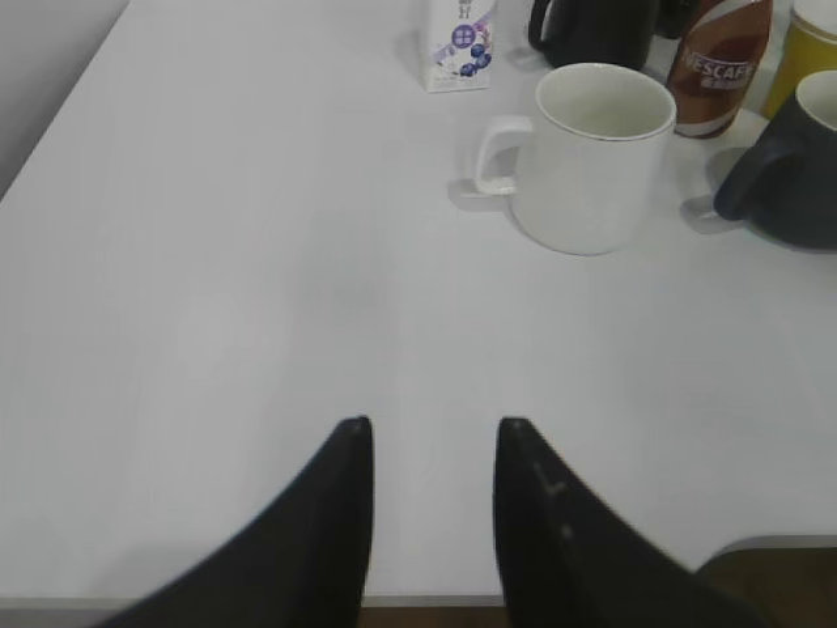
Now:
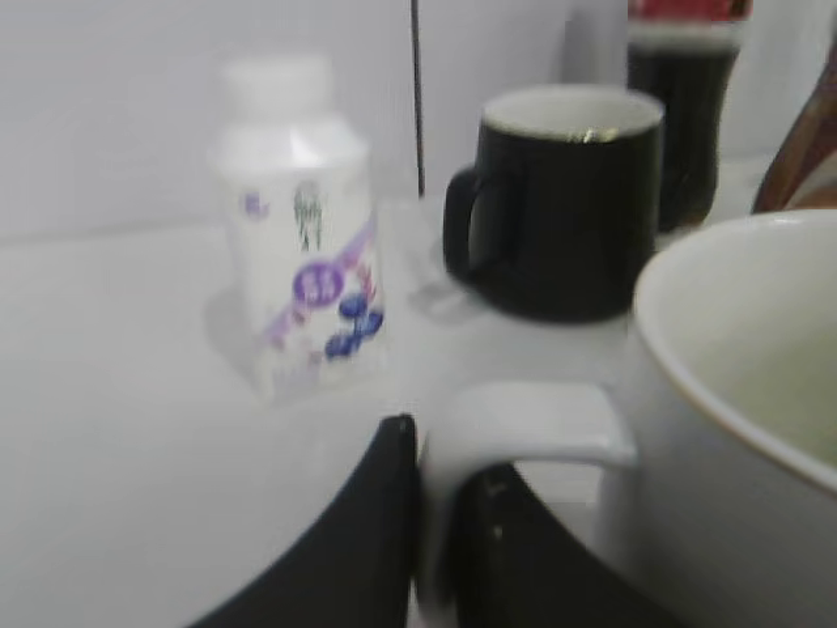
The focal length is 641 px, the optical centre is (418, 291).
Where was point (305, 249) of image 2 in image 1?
[460, 16]
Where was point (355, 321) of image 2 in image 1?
[476, 59]
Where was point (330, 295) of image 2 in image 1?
[468, 43]
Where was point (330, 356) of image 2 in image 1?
[462, 75]
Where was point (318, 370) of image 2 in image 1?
[455, 81]
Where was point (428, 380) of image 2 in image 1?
[506, 96]
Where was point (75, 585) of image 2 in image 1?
[357, 143]
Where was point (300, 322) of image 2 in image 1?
[451, 54]
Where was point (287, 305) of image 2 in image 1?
[447, 44]
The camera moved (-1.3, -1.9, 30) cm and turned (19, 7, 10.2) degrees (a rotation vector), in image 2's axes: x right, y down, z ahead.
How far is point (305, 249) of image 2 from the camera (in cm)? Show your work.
In image 1: (460, 16)
Lens distortion: small
With the camera's turn undone = (460, 16) rotated by (-19, -7, -10.2) degrees = (354, 246)
Disparity in x = 354 - 305 = 49 px
Pixels from centre = 354 - 418 = -64 px
Depth = (focal length * move right - pixels from centre * move ahead) / disparity = (641 * (-1.3) - (-64) * 30) / 49 = (-833.3 - (-1920)) / 49 = 1086.7 / 49 = 22.2 cm
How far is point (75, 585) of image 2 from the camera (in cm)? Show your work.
In image 1: (357, 143)
Lens distortion: small
With the camera's turn undone = (357, 143) rotated by (-19, -7, -10.2) degrees = (272, 377)
Disparity in y = 377 - 585 = -208 px
Pixels from centre = 377 - 291 = 86 px
Depth = (focal length * move down - pixels from centre * move ahead) / disparity = (641 * (-1.9) - 86 * 30) / (-208) = (-1217.9 - 2580) / (-208) = -3797.9 / (-208) = 18.3 cm
